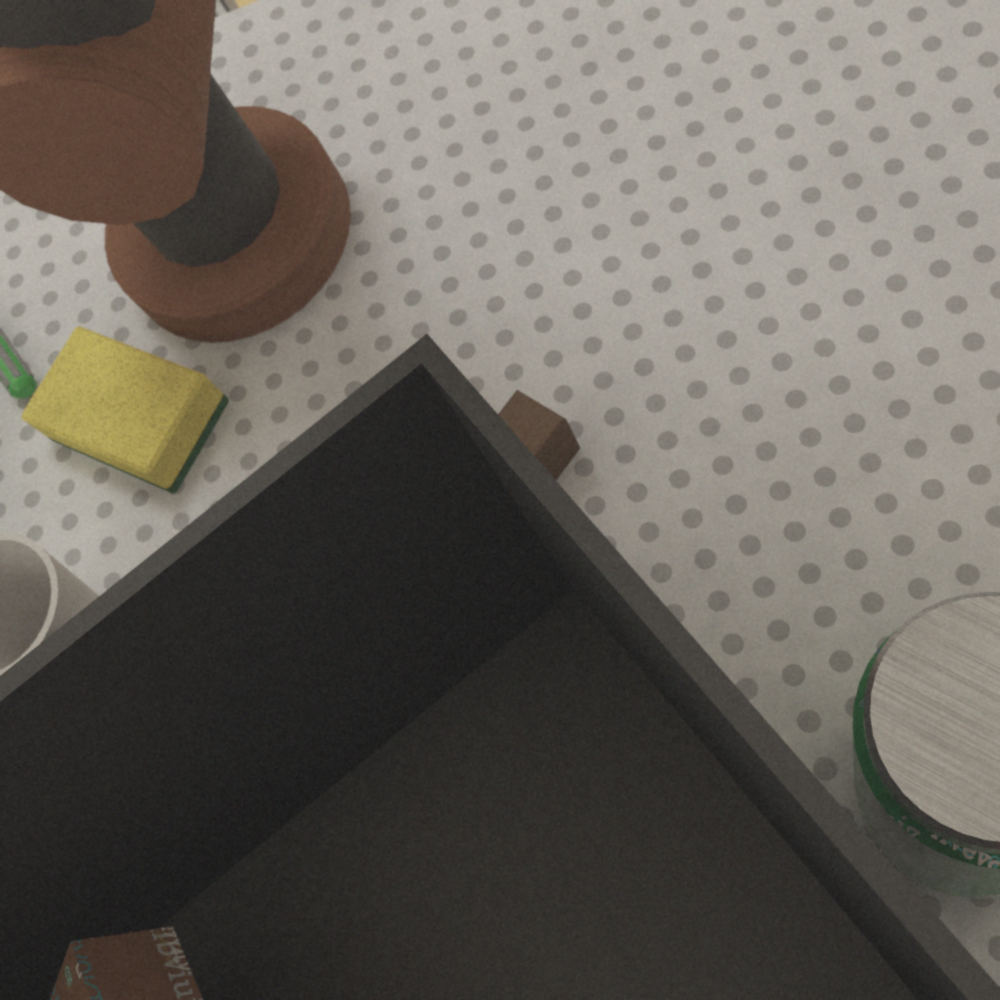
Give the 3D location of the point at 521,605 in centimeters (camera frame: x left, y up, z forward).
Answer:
(-0.9, -4.5, 54.1)

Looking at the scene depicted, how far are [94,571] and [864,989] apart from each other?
0.401 m

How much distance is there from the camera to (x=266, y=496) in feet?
1.213

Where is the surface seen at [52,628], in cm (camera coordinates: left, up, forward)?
(18.6, -5.3, 53.0)

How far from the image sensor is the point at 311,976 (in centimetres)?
53.0

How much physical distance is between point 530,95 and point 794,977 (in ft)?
1.473

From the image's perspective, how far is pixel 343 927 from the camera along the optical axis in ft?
1.752

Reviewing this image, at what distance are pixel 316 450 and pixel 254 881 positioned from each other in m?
0.262

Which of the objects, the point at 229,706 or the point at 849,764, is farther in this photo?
the point at 849,764

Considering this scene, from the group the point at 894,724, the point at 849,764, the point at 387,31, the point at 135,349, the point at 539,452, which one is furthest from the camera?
the point at 387,31

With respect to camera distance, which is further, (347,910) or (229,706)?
(347,910)

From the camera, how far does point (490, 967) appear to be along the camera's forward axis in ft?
1.683

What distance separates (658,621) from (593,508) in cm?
25.7

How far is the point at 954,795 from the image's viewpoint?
0.372 m

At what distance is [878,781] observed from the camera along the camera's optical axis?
0.395m

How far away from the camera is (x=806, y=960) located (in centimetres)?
48.4

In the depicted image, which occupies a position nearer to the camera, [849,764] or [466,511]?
[466,511]

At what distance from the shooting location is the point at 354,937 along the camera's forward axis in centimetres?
53.1

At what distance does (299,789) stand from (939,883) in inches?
10.09

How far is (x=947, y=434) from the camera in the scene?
1.799ft

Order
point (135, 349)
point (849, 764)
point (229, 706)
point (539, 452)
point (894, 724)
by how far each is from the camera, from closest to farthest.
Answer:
point (894, 724) → point (229, 706) → point (849, 764) → point (539, 452) → point (135, 349)

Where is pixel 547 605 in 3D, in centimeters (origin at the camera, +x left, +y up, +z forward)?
(-2.1, -4.6, 55.8)

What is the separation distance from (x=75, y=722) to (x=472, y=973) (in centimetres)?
20.9
